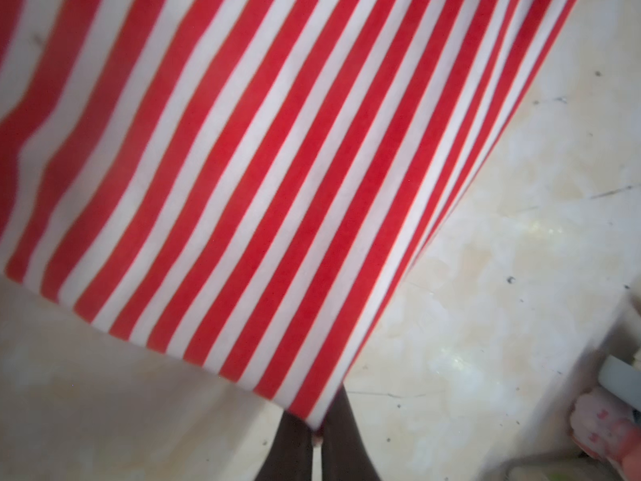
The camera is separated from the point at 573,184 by 128 mm.
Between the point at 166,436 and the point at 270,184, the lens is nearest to the point at 270,184.
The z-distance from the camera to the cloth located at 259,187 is 86 mm.
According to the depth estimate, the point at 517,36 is 97 mm from the camera.
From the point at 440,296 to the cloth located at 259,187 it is 92 mm.
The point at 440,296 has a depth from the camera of 124 mm.
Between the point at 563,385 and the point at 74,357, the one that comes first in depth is the point at 74,357.
